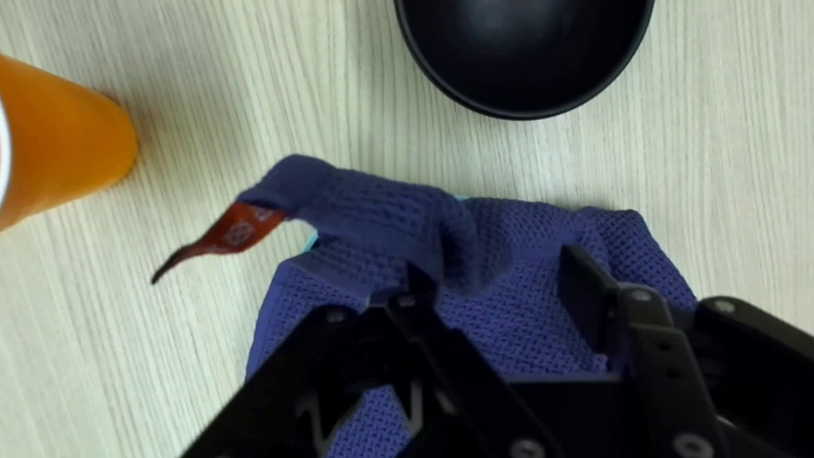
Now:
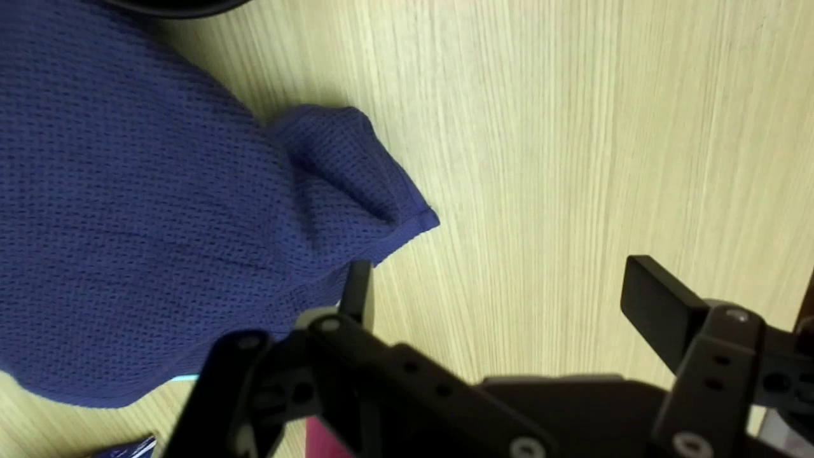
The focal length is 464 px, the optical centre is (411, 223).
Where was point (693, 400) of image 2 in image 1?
on the gripper
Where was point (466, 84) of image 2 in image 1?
[736, 193]
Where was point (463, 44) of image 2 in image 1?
[733, 154]
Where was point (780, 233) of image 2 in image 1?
out of view
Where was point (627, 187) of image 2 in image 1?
out of view
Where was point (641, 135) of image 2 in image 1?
out of view
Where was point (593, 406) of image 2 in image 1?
on the gripper
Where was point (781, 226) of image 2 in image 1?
out of view
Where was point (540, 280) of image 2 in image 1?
out of view
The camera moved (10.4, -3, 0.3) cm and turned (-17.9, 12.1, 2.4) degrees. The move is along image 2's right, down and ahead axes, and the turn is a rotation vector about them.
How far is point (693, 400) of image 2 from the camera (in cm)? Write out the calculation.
Same point in image 1: it moves with the camera, so can't triangulate
Depth: about 7.8 cm
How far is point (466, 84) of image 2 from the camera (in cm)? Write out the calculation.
Same point in image 1: (736, 193)
Lens distortion: small
Without the rotation = (736, 193) rotated by (17.9, -12.1, -2.4) degrees = (619, 40)
Shift in x = 619 - 466 = 153 px
Pixels from centre = 619 - 411 = 208 px
Depth = (focal length * move right - pixels from centre * move ahead) / shift = (464 * 10.4 - 208 * 0.3) / 153 = (4825.6 - 62.4) / 153 = 4763.2 / 153 = 31.1 cm
